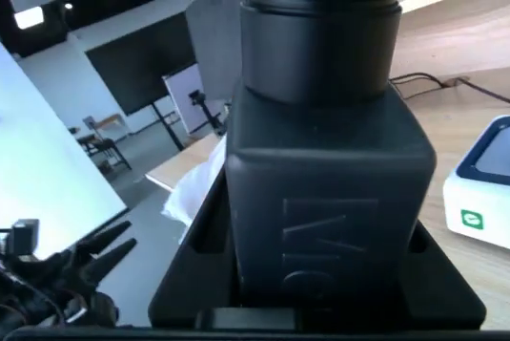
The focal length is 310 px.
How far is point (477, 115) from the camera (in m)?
0.459
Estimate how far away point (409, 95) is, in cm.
62.4
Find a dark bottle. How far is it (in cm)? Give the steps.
Location: (331, 158)
Opposite edges: (227, 152), (434, 152)
Size in pixels = 434 - 227 = 207 px
Actual size: about 3.6 cm
Depth = focal length * actual size / size in pixels = 310 * 3.6 / 207 = 5.4 cm
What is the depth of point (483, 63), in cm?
57.1
